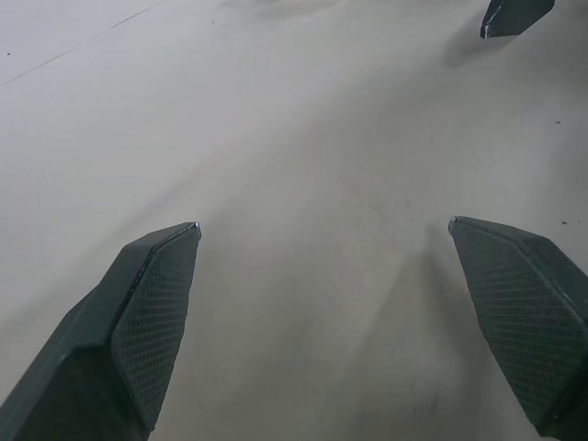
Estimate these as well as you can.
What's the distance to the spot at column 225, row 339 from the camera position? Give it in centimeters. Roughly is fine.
11 centimeters or so.

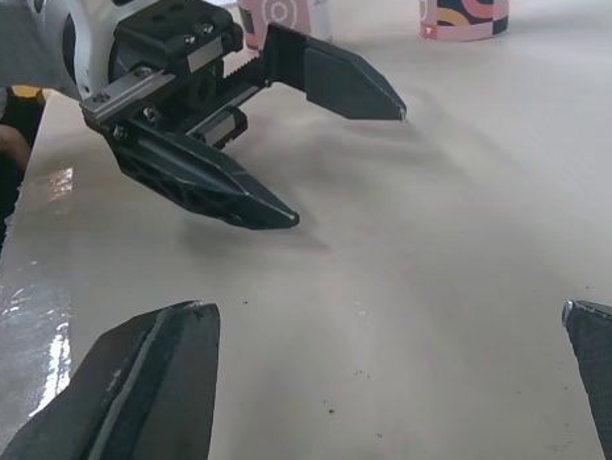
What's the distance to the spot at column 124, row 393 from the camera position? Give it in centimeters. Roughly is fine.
6 centimeters or so.

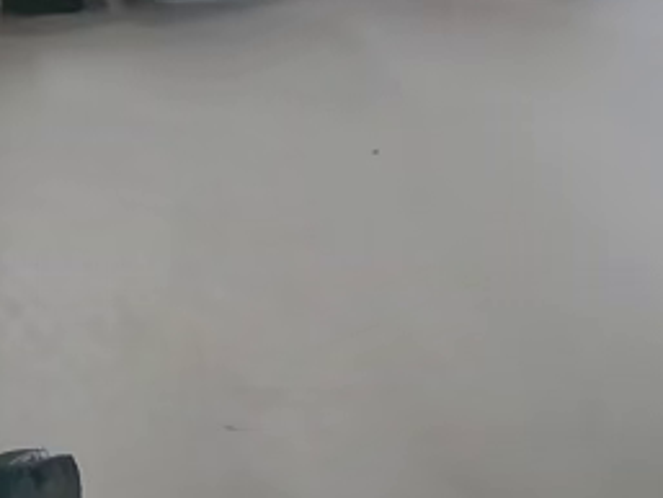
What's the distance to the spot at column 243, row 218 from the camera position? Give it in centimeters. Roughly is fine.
23 centimeters or so.

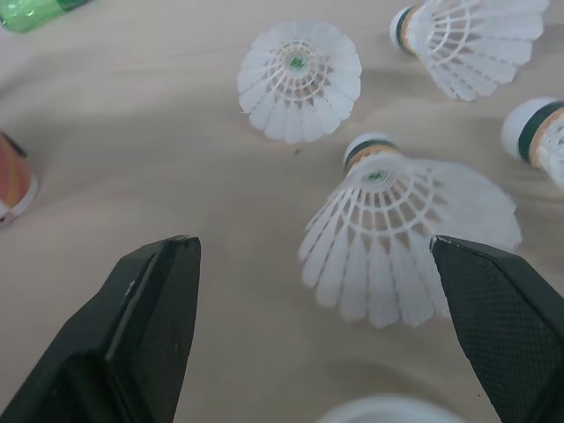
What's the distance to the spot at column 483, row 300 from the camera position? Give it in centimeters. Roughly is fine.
8 centimeters or so.

